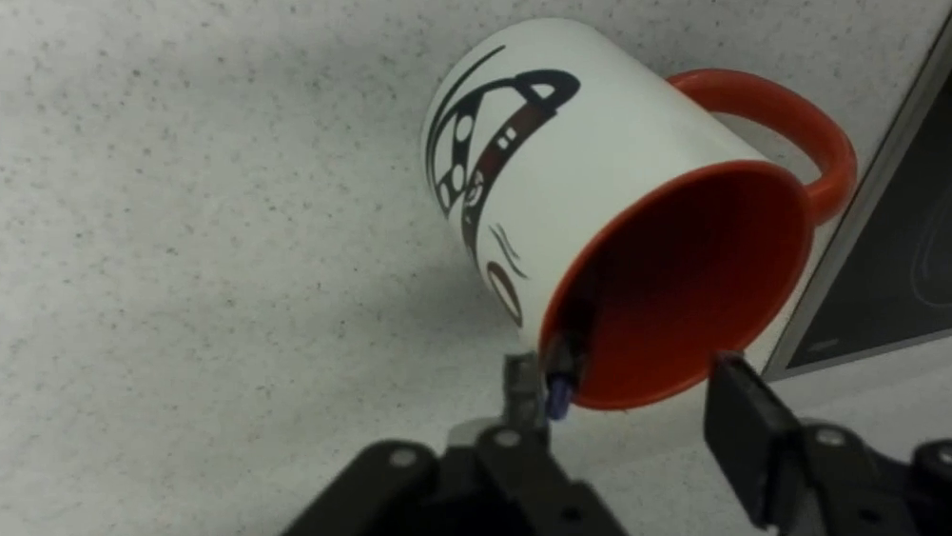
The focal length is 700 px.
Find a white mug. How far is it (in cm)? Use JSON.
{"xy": [603, 191], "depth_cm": 16.2}
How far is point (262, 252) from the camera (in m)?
0.237
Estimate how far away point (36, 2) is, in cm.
16.8
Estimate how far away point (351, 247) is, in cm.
25.0
